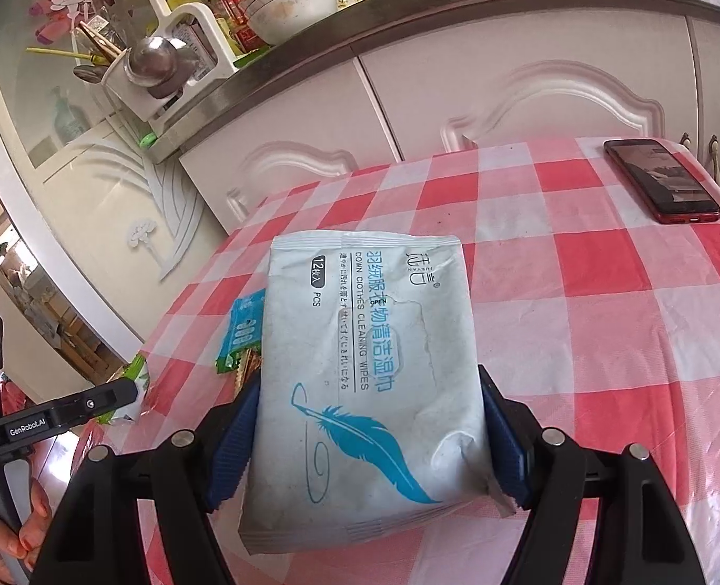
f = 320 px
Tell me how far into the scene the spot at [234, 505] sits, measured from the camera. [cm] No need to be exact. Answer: 14 centimetres
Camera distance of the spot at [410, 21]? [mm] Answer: 244 millimetres
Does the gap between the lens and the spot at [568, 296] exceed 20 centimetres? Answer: no
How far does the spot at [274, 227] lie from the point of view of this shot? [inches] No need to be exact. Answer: 16 inches
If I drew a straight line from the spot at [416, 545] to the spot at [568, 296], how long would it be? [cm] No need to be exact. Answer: 14 centimetres
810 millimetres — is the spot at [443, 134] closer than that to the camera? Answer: yes
